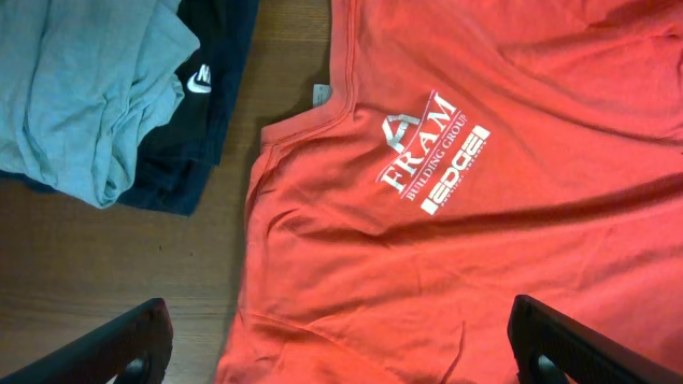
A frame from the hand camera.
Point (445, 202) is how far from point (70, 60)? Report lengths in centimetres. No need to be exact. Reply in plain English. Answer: The vector from point (70, 60) to point (445, 202) has a length of 32 cm.
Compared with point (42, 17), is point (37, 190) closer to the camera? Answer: No.
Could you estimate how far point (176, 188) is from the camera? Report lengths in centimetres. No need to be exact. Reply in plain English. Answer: Along the camera's viewing axis, point (176, 188) is 31 cm out.
